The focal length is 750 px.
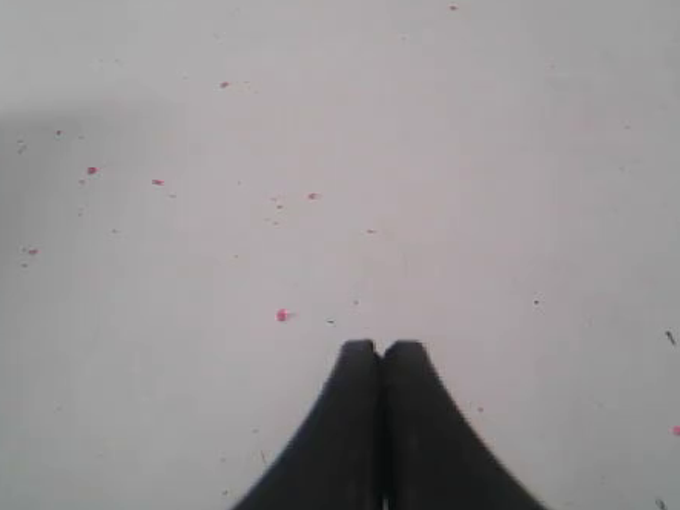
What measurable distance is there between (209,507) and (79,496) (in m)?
0.050

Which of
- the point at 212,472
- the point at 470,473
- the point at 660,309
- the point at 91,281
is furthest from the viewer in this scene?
the point at 91,281

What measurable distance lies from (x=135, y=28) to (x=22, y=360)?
0.338 meters

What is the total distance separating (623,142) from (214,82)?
27.0 cm

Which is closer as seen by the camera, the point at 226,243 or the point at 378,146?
the point at 226,243

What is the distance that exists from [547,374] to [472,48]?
0.281m

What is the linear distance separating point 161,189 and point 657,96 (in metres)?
0.296

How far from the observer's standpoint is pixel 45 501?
29.0cm

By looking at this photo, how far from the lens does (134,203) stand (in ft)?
1.371

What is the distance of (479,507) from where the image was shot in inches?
2.93

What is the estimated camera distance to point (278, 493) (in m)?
0.078

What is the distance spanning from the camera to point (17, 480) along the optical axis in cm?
29.8

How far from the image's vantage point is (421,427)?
9.0 cm

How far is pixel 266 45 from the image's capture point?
1.802 ft

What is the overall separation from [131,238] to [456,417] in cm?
32.8

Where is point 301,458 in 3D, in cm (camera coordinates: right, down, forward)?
(-0.4, 2.2, 8.5)

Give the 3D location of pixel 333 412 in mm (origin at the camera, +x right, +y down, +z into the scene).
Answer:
(-1, 19, 94)

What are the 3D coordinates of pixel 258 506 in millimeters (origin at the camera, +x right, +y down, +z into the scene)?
(-8, 24, 76)

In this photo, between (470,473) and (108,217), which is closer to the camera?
(470,473)

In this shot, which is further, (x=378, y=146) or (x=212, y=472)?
(x=378, y=146)

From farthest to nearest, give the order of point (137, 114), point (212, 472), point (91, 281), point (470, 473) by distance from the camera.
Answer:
1. point (137, 114)
2. point (91, 281)
3. point (212, 472)
4. point (470, 473)

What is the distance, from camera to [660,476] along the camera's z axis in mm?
267

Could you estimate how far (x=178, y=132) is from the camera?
468 mm
